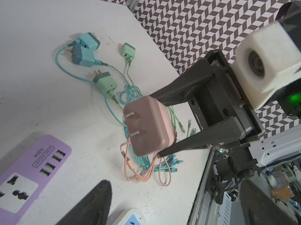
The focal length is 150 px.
### tool tip to the purple power strip seen at (11,177), distance please
In cm, please.
About 24.0 centimeters from the purple power strip seen at (11,177).

